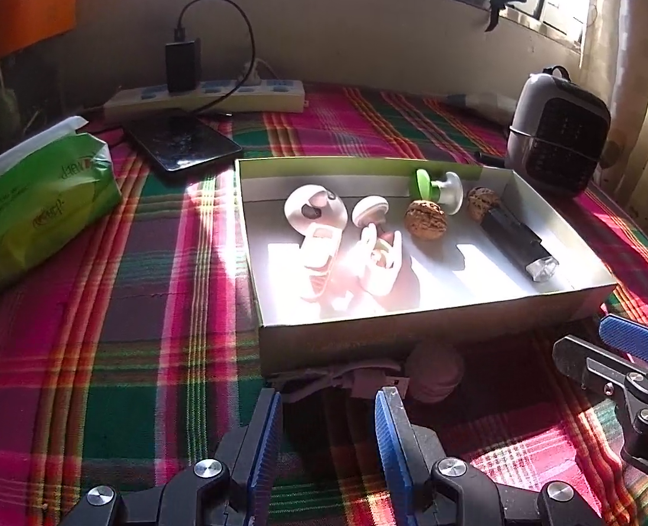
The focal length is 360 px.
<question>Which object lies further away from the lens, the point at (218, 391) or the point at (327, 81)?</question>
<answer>point at (327, 81)</answer>
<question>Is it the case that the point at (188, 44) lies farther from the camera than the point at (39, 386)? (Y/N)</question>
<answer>Y</answer>
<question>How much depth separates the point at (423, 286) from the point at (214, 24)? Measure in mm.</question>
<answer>228</answer>
